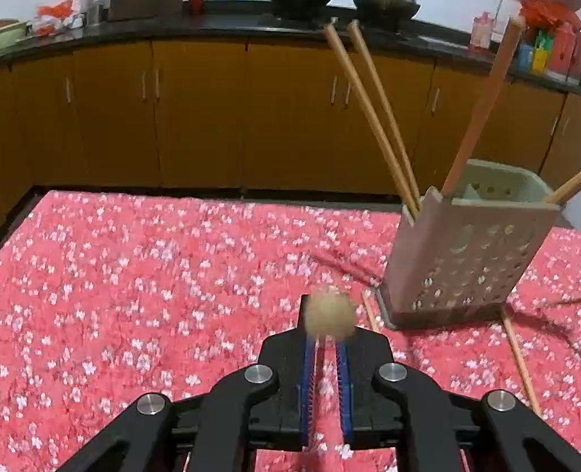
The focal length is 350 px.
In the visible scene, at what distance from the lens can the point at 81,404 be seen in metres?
0.215

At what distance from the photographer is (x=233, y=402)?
7.2 cm

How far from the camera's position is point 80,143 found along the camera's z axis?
1357 millimetres

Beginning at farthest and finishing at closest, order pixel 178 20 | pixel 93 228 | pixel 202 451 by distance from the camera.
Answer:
pixel 178 20, pixel 93 228, pixel 202 451

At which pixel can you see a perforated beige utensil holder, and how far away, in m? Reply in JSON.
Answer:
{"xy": [468, 257], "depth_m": 0.251}

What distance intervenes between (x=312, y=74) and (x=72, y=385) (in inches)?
50.91

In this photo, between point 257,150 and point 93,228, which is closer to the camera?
point 93,228

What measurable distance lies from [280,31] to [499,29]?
57.26 inches

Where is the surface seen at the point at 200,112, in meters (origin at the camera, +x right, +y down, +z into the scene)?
(-0.371, -0.493, 1.322)

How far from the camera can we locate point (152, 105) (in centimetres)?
128.6

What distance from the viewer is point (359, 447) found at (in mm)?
70

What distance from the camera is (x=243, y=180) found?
1.539 meters

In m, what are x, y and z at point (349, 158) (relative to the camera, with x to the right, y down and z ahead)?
(0.254, -0.341, 1.492)

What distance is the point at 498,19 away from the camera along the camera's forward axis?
1.526m

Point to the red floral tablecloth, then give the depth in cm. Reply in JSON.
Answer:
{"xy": [128, 303], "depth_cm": 30.3}

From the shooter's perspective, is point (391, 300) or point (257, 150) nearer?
point (391, 300)

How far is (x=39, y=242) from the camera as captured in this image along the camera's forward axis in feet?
1.140

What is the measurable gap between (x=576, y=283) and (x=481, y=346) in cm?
22.6

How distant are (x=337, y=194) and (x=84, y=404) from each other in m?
1.489
